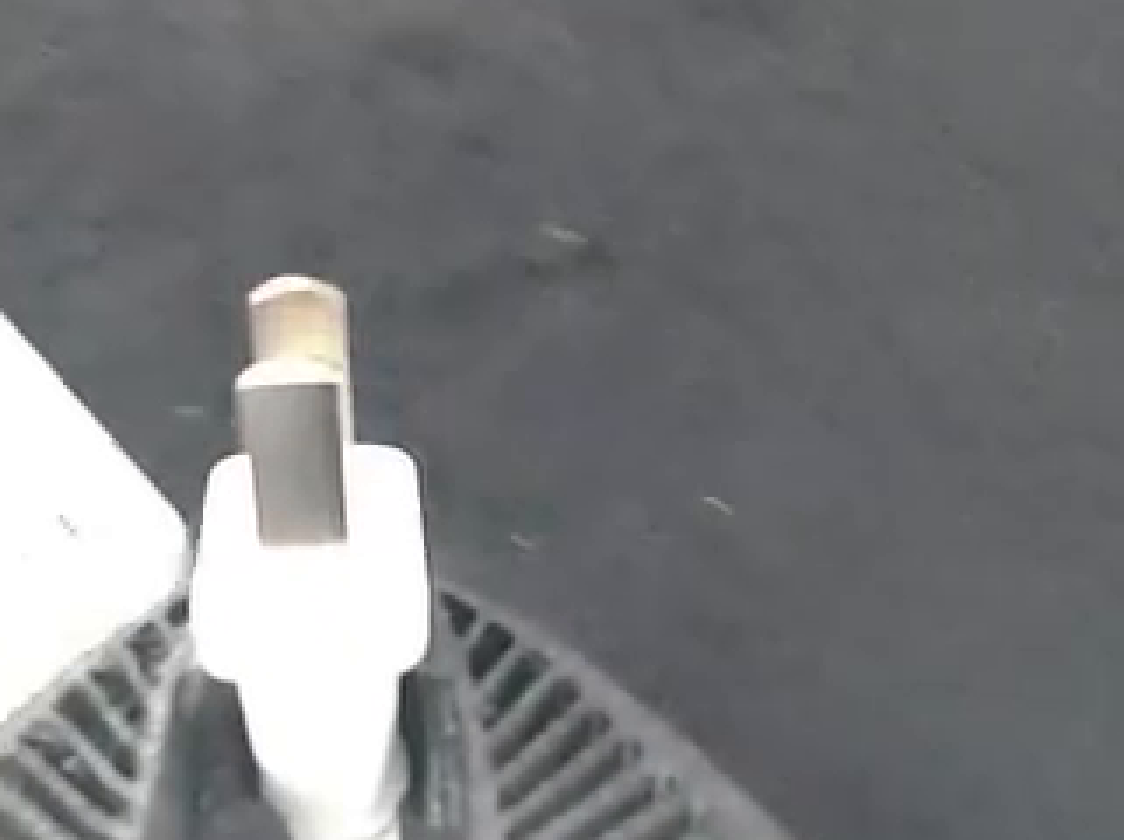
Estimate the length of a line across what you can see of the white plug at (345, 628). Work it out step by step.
Real size ≈ 1.6 cm
Edge pixels: (194, 628), (428, 628)
Size in the image = 428 - 194 = 234 px
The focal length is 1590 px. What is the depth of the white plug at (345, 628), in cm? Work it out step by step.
Distance from the camera = focal length · real size / size in the image = 1590 · 1.6 / 234 = 10.9 cm
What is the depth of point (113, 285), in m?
0.187
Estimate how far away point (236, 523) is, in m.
0.112
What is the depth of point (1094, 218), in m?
0.202
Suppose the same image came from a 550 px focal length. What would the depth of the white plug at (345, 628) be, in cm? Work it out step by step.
Distance from the camera = focal length · real size / size in the image = 550 · 1.6 / 234 = 3.8 cm
